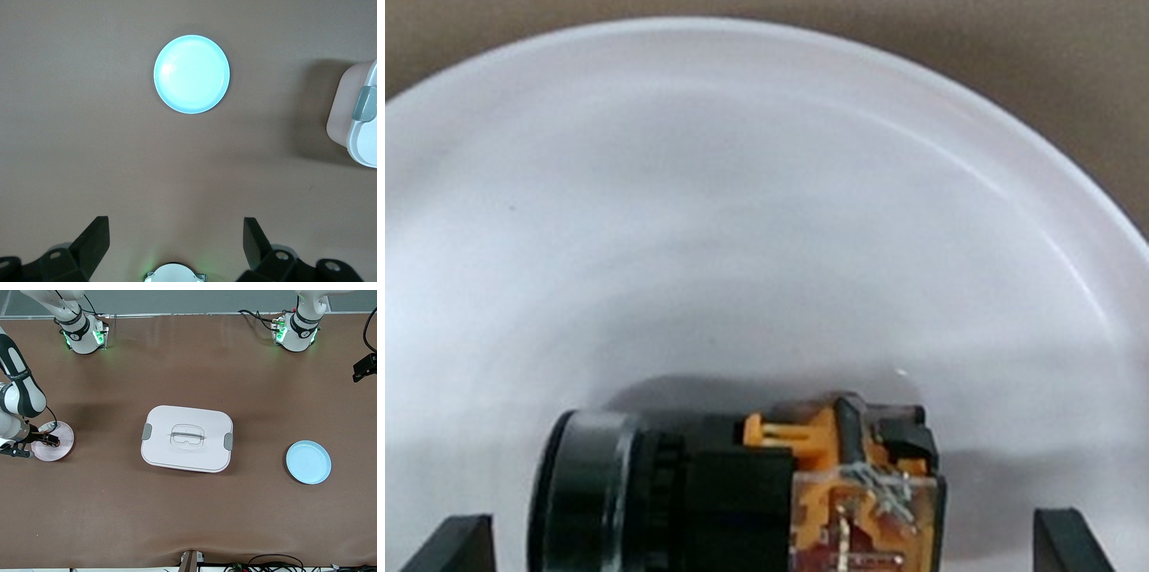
**camera to the orange switch at [752, 535] distance pls
Measure in cm.**
15.0

